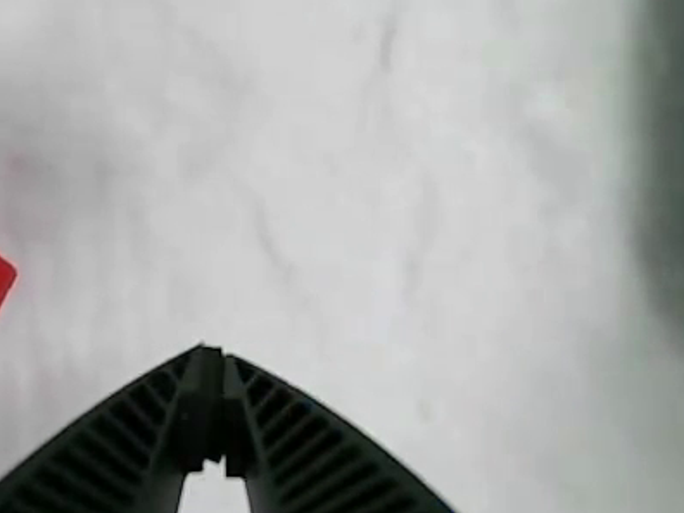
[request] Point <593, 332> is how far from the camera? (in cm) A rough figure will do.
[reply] approximately 18 cm
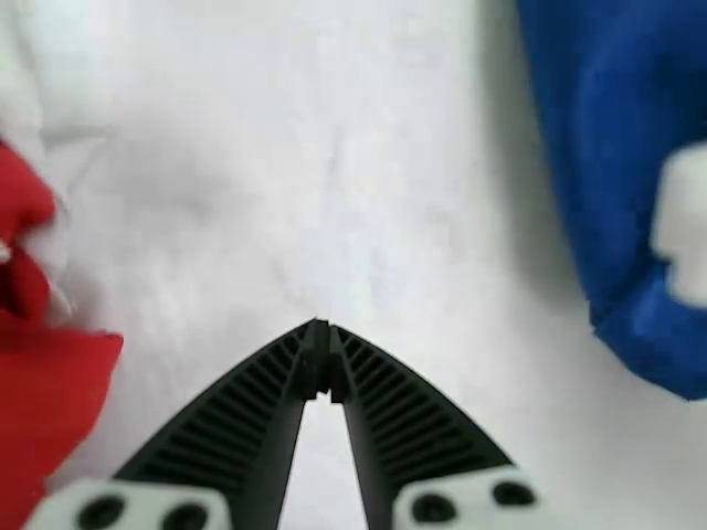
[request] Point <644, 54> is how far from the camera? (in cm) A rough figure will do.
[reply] approximately 14 cm
